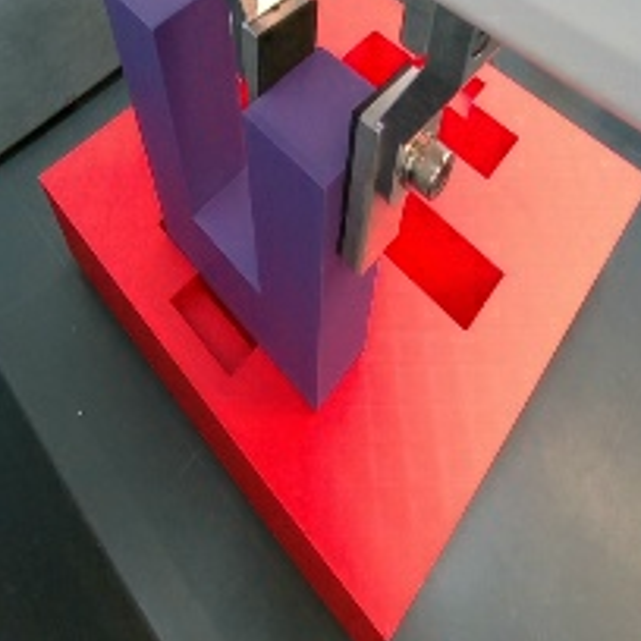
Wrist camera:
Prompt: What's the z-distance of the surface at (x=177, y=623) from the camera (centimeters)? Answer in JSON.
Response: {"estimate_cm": 21.4}

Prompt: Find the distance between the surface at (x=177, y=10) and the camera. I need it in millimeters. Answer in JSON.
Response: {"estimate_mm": 154}

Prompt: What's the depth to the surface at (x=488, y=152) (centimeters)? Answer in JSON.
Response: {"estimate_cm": 29.7}

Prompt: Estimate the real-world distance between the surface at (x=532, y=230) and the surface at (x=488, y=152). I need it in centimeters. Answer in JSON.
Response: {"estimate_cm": 6.4}

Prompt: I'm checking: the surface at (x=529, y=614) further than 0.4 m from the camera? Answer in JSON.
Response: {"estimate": false}

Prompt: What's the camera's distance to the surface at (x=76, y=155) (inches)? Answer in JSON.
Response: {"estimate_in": 9.8}

